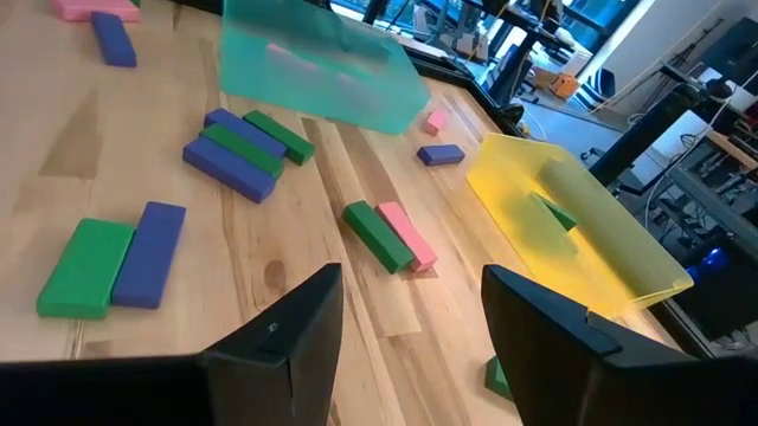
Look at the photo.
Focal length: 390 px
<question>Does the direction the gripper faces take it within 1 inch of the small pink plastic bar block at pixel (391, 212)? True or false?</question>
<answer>false</answer>
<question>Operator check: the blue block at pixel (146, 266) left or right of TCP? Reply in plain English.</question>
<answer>To reach the blue block at pixel (146, 266), the hand has to go left.</answer>
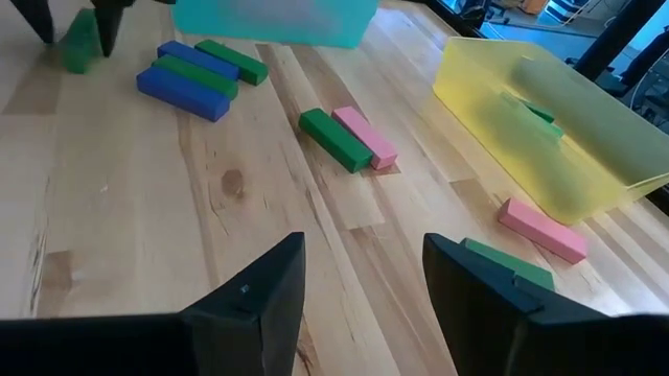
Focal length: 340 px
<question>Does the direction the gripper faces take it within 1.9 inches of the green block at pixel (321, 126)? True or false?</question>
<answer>true</answer>
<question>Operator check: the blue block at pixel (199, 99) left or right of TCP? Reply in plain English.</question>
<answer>To reach the blue block at pixel (199, 99), the hand has to go left.</answer>
